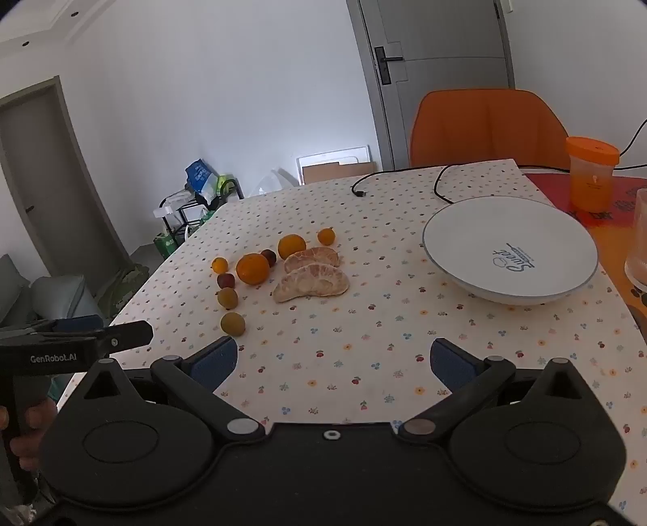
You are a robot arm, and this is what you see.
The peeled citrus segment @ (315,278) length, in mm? 83 millimeters
